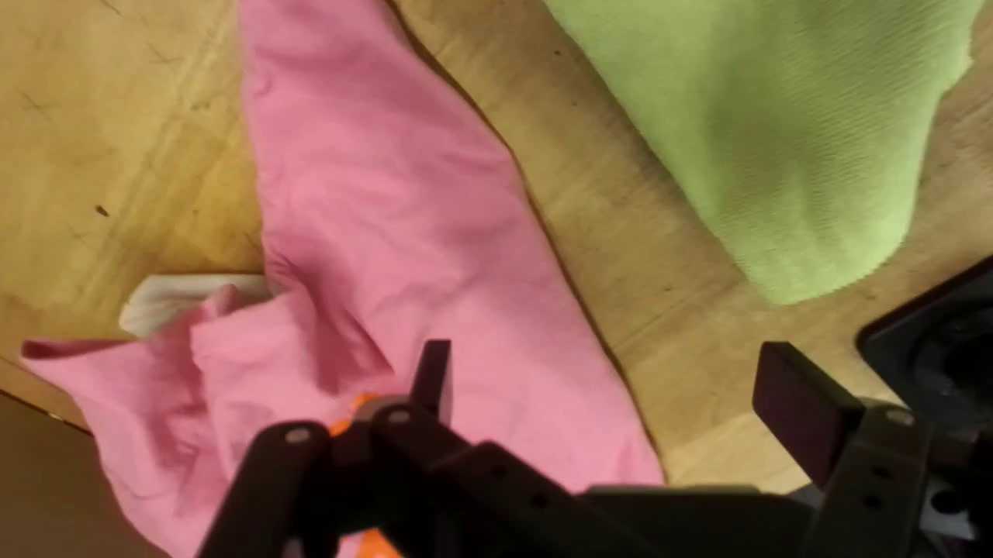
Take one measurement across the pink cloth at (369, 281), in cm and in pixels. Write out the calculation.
True span: about 20.7 cm
Edge pixels: (86, 422), (529, 202)
Span in pixels = sqrt((529 - 86)^2 + (422 - 202)^2) = 495 px
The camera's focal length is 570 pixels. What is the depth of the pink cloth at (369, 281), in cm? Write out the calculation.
Distance = focal length * true span / span in pixels = 570 * 20.7 / 495 = 23.8 cm
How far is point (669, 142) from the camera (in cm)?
23.0
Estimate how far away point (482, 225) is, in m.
0.247
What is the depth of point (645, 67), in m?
0.209
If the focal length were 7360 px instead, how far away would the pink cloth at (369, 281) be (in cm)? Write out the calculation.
Distance = focal length * true span / span in pixels = 7360 * 20.7 / 495 = 307.8 cm
